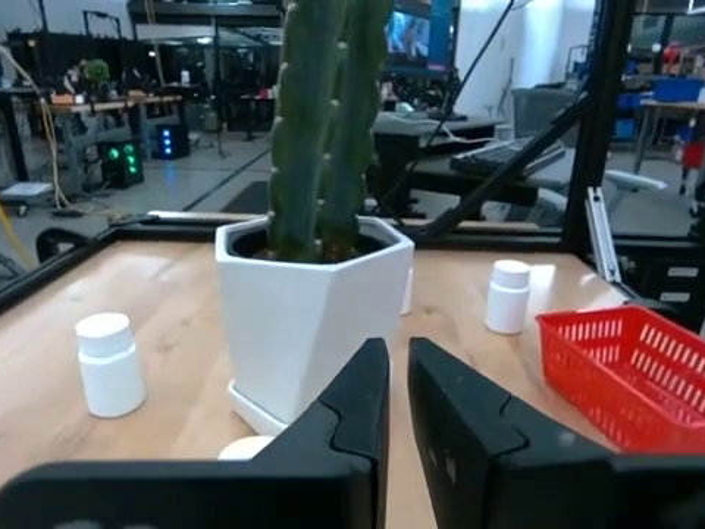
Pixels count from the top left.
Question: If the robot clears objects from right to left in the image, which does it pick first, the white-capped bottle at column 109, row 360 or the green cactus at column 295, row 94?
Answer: the green cactus

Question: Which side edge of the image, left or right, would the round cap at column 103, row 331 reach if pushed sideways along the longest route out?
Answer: right

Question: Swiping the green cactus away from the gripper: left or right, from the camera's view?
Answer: left

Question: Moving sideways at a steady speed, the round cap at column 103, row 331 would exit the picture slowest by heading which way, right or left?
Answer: right

